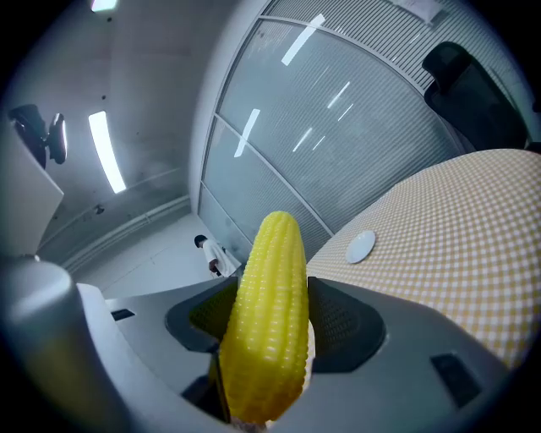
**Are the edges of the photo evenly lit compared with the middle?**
No, the corners are dark, as is common with a wide fisheye lens.

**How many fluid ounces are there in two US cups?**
Two US cups are equal to 16 US fluid ounces.

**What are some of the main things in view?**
Corn, plate, checked tablecloth, chair, person, ceiling lights

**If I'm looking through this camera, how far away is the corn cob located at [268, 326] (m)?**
~0.061 m

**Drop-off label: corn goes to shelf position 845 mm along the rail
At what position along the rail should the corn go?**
845 mm

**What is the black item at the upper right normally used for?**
It looks like an office chair, which is used for sitting on.

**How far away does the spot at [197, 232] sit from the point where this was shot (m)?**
~2.505 m

